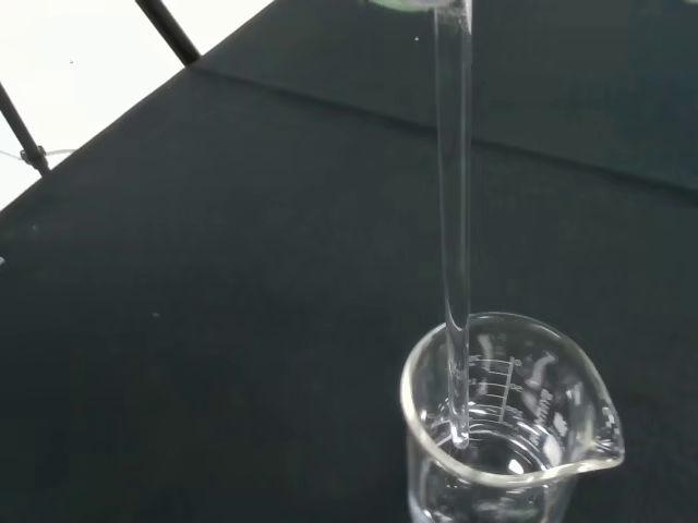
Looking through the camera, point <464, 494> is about 9 in away.
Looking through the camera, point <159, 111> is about 21 in away.
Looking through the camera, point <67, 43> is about 86 in away.
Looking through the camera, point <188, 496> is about 12 in away.
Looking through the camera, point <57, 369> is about 14 in away.
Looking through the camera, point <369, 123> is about 20 in away.
